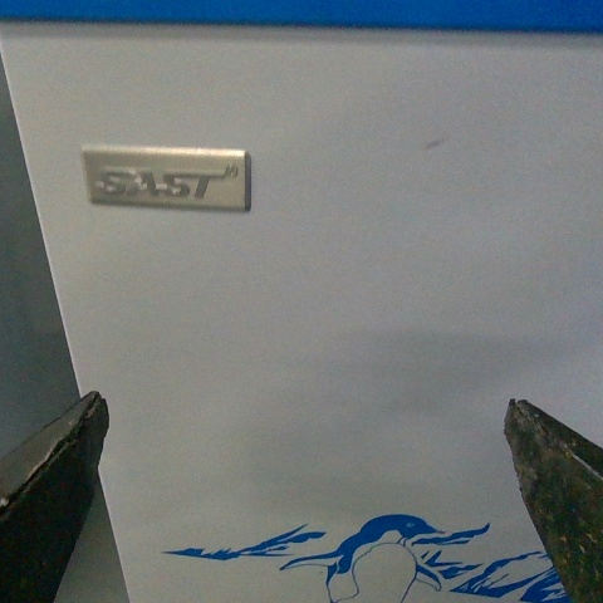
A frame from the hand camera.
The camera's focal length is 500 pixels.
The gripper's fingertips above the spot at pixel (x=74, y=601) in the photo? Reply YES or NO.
YES

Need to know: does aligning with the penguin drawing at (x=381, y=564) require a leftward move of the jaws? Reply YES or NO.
NO

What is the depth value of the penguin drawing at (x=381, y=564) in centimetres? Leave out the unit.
31

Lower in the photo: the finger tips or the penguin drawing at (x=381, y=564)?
the penguin drawing at (x=381, y=564)

